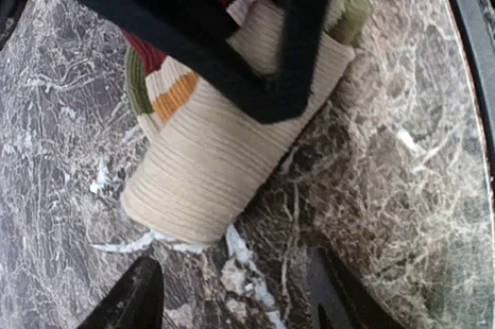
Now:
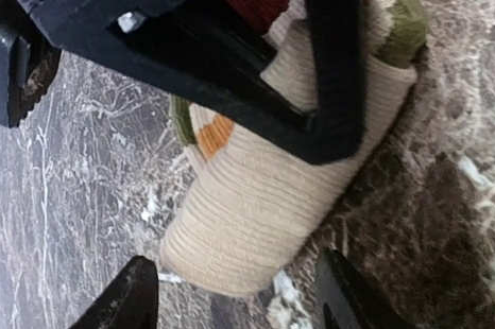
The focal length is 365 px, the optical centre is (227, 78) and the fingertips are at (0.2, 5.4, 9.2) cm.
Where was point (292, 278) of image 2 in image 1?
[246, 240]
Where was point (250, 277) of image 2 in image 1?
[207, 224]
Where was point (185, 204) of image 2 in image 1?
[148, 158]
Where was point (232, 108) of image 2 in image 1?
[205, 65]
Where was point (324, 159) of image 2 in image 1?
[274, 118]
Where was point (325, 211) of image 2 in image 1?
[272, 166]
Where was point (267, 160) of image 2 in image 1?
[225, 116]
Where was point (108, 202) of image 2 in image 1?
[54, 176]
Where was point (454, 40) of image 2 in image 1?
[396, 34]
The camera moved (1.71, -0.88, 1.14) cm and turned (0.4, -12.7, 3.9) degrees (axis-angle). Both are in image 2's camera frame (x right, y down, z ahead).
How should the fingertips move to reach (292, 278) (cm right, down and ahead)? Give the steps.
In image 1: (246, 240)
Lens distortion: too large to triangulate
Estimated depth ≈ 11.3 cm
Right of the camera ≈ 2.3 cm
Down from the camera ≈ 7.0 cm
Offset = (right, down, depth) - fingertips = (2.3, 7.0, 11.3) - (0.2, 5.4, 9.2) = (2.1, 1.6, 2.1) cm
Between the fingers? no
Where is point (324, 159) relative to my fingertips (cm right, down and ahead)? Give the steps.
In image 1: (274, 118)
Lens distortion: small
With the camera's turn undone = (274, 118) rotated by (-0.4, 12.7, -3.9) degrees = (363, 117)
Parallax in y = 117 - 159 = -42 px
Pixels from centre = 117 - 78 = 39 px
Depth = (focal length * move down - pixels from centre * move ahead) / parallax = (365 * (-0.88) - 39 * 1.14) / (-42) = (-321.2 - 44.46) / (-42) = -365.66 / (-42) = 8.7 cm
Right of the camera = (x - centre x) * depth / focal length = (324 - 227) * 8.7 / 365 = 2.3 cm
Down from the camera = (y - centre y) * depth / focal length = (159 - 78) * 8.7 / 365 = 1.9 cm
Offset = (right, down, depth) - fingertips = (2.3, 1.9, 8.7) - (0.2, 5.4, 9.2) = (2.1, -3.5, -0.5) cm
Between the fingers? no
